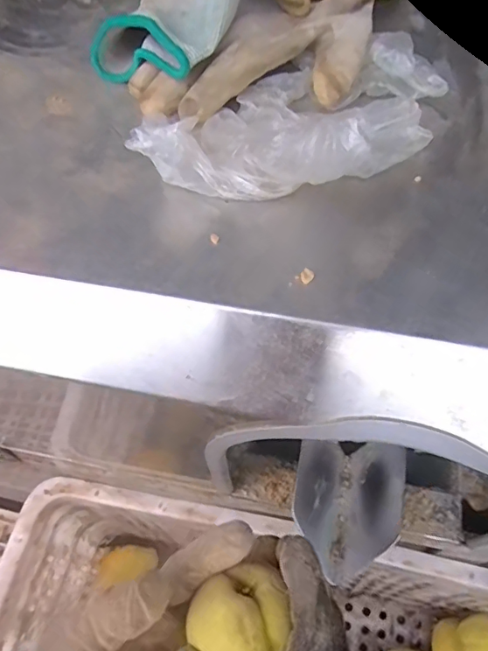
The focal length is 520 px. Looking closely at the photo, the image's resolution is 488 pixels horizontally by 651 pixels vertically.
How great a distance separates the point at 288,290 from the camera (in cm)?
23.8

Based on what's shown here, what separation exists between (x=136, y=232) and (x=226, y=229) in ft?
0.15

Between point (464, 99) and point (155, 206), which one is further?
point (464, 99)

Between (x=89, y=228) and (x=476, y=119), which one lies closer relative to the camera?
(x=89, y=228)

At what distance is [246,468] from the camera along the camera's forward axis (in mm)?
426

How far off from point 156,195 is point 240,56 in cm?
9.5

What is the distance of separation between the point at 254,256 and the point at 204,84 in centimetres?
10.9

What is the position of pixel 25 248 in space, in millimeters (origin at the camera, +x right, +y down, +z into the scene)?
(-109, -39, 258)

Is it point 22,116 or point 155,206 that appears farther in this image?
point 22,116

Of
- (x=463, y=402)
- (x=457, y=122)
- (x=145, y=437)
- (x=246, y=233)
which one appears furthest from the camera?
(x=145, y=437)

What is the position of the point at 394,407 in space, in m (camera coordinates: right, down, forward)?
(0.068, 0.037, 0.232)

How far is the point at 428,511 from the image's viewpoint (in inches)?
16.12

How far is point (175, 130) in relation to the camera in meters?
0.24

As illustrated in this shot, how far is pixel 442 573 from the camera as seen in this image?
0.45 metres

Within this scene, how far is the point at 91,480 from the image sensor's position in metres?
0.49

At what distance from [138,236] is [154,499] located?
30.2 cm

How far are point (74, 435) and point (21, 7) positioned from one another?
383 mm

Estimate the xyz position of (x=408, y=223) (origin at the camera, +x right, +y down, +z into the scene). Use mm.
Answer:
(82, -51, 256)

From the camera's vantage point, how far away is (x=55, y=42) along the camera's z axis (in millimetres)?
349

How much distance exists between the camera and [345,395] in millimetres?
235

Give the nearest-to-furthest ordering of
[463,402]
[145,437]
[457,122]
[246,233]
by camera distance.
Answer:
[463,402], [246,233], [457,122], [145,437]

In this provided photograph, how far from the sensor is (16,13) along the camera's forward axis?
14.51 inches

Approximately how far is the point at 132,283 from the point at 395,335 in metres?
0.12
